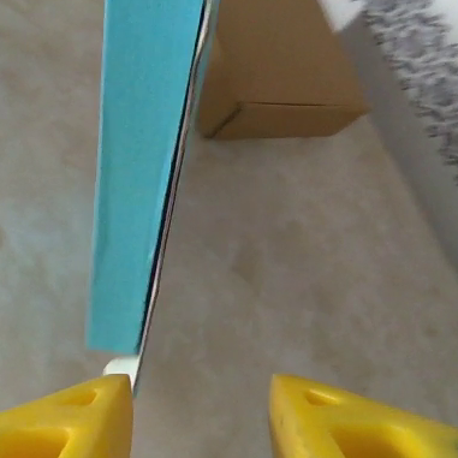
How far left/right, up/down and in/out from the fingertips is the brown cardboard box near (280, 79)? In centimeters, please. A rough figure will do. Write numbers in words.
Right seven centimetres, then up one centimetre, then forward thirty-four centimetres.
